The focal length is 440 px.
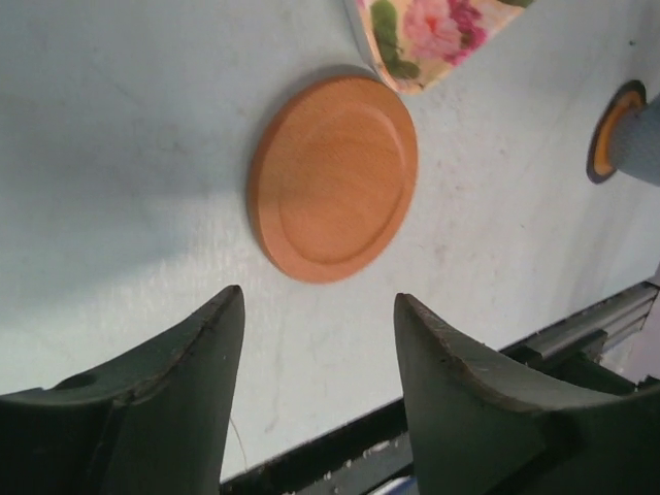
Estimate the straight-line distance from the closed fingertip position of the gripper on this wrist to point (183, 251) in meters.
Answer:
0.052

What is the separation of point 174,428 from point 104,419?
1.10 inches

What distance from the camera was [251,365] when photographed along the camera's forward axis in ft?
0.660

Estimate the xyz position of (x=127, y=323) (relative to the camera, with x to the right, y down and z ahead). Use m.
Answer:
(-0.072, 0.027, 0.156)

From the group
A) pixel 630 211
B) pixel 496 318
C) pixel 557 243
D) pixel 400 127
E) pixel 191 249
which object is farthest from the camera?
pixel 630 211

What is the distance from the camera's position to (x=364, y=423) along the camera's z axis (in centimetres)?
28.9

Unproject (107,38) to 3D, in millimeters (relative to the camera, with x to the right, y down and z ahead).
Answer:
(-62, -58, 122)

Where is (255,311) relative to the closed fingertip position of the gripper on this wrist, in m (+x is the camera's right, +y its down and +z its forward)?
(-0.028, 0.010, 0.042)

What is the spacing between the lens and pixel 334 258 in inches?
7.93

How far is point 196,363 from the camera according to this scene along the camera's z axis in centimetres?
9.4

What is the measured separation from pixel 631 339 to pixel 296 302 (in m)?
0.712

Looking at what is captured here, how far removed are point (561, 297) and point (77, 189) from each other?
0.430m

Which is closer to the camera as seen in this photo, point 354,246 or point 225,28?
point 225,28

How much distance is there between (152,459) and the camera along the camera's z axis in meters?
0.070

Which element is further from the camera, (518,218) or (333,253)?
(518,218)

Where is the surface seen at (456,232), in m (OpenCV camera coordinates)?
(0.076, -0.009, 0.270)

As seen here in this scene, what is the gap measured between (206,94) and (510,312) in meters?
0.310

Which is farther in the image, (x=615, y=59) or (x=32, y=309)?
(x=615, y=59)

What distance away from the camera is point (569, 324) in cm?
48.0

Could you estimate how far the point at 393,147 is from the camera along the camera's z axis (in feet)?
0.655

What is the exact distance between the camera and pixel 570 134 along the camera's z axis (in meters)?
0.321

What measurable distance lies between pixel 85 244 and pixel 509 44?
22.7 cm

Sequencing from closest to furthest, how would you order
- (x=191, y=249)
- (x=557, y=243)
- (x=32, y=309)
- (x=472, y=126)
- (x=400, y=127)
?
(x=32, y=309)
(x=191, y=249)
(x=400, y=127)
(x=472, y=126)
(x=557, y=243)

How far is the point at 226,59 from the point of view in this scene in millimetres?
145

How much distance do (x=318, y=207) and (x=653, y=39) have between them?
343 millimetres

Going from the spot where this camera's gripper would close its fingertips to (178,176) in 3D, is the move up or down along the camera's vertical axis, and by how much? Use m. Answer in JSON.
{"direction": "up", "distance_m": 0.042}

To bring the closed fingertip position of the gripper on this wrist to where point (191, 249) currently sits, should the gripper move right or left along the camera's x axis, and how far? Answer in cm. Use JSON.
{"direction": "left", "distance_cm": 4.6}
